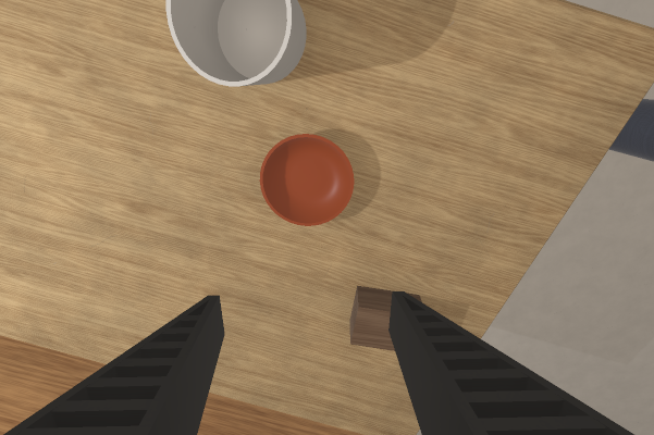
What is the remaining forward travel for the fingers to reach the block?
approximately 19.4 cm
Is the mug still farther away than 10 cm along the line the tool tip is pointing? (Y/N)
Y
you're the gripper. is the spot at pixel column 349, row 259 less than 10 cm from your fingertips? (Y/N)
N
